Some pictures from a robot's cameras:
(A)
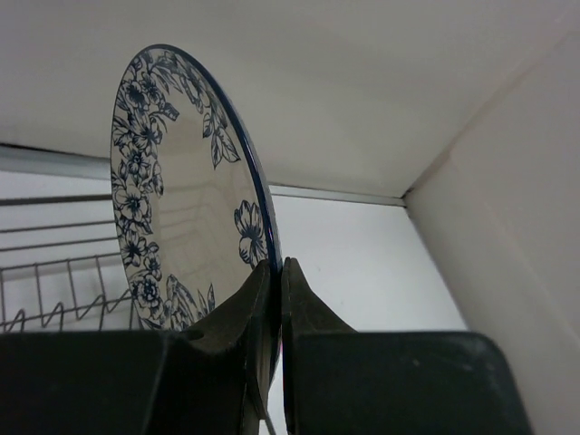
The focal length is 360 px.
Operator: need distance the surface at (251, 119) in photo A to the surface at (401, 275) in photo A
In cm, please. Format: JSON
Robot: {"estimate_cm": 40.7}
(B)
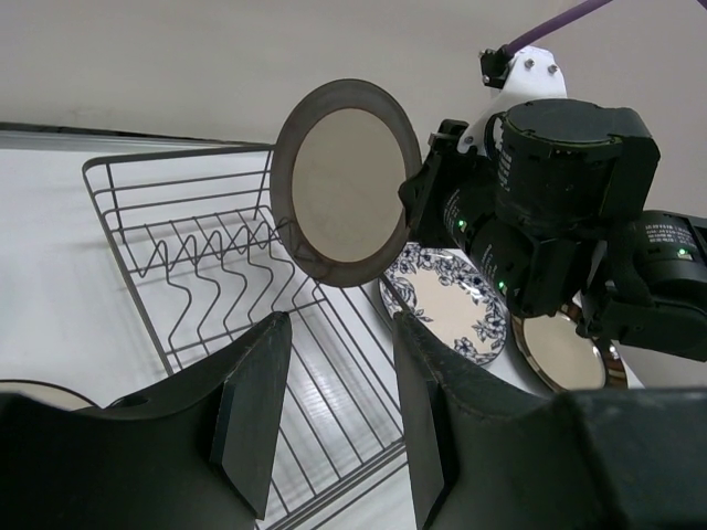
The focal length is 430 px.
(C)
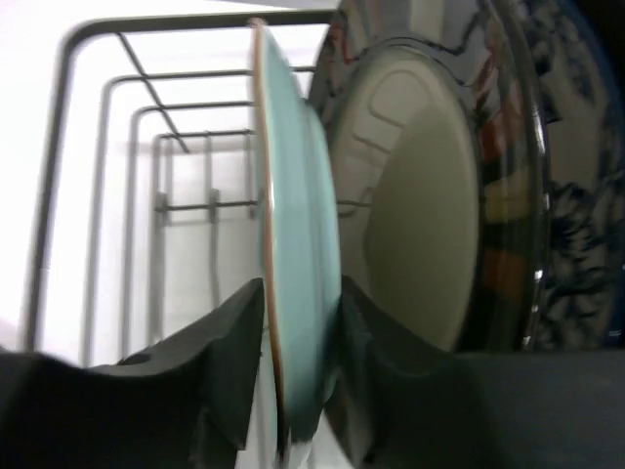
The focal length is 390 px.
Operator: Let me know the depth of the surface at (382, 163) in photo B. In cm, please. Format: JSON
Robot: {"estimate_cm": 43.8}
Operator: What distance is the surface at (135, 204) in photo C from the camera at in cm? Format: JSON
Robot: {"estimate_cm": 30.6}
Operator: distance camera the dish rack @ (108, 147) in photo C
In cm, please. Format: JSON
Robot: {"estimate_cm": 32.2}
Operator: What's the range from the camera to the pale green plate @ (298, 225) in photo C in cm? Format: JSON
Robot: {"estimate_cm": 10.9}
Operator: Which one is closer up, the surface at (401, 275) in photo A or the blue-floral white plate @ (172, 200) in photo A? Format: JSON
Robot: {"estimate": "blue-floral white plate @ (172, 200) in photo A"}
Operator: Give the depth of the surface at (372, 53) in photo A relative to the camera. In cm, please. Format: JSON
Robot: {"estimate_cm": 53.0}
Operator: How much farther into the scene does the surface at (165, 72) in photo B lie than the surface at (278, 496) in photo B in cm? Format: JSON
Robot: {"estimate_cm": 19.0}
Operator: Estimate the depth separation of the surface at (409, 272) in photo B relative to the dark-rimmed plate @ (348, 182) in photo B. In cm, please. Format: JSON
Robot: {"estimate_cm": 20.1}
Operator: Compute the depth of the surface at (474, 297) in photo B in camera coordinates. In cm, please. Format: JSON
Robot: {"estimate_cm": 69.4}
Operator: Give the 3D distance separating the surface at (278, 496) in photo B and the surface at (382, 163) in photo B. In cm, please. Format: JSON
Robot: {"estimate_cm": 33.5}
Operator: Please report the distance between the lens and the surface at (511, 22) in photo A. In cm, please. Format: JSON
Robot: {"estimate_cm": 55.4}
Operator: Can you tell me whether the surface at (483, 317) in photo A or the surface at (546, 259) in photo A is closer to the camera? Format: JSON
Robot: {"estimate": "surface at (546, 259) in photo A"}
